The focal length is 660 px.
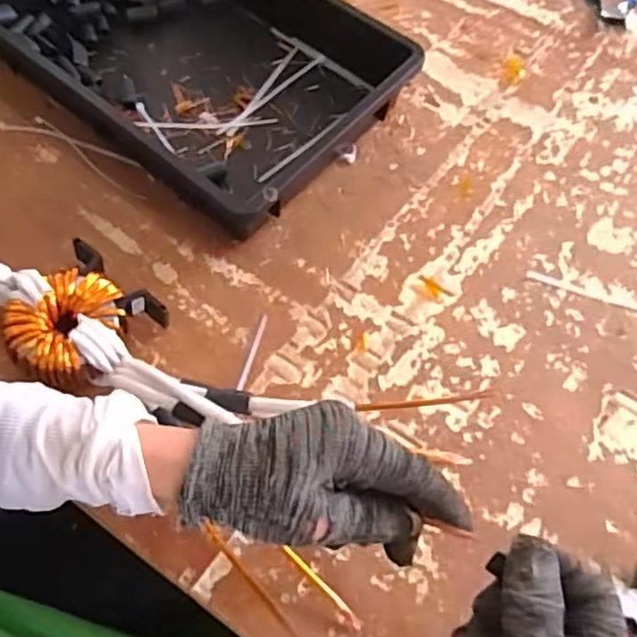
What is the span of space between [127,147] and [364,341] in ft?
0.91

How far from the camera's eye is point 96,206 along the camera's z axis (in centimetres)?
57.2

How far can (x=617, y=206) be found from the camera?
0.62m

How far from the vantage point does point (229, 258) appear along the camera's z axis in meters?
0.56

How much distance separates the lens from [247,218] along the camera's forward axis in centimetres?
56.8

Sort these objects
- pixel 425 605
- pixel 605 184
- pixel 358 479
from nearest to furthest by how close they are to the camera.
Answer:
pixel 358 479 < pixel 425 605 < pixel 605 184

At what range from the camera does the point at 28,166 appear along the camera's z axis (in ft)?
1.93

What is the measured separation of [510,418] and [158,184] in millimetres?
355

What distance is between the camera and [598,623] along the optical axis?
0.31 m

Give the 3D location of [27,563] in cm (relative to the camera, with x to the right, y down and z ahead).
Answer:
(-26.4, 22.0, 56.4)

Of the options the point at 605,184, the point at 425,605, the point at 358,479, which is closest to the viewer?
the point at 358,479

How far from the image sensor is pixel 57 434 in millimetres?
331

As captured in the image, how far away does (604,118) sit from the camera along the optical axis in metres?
0.67

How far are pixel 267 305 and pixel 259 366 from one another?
0.06 metres

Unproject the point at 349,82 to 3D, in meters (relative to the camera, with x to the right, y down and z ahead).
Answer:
(0.025, -0.228, 0.659)

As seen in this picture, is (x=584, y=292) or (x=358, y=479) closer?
(x=358, y=479)

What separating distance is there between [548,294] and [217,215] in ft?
0.93

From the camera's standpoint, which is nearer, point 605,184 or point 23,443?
point 23,443

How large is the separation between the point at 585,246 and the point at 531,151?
0.11m

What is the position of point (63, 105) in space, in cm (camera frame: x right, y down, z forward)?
(-24.6, -20.1, 61.3)

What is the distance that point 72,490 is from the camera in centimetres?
33.4

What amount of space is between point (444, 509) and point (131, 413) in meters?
0.17
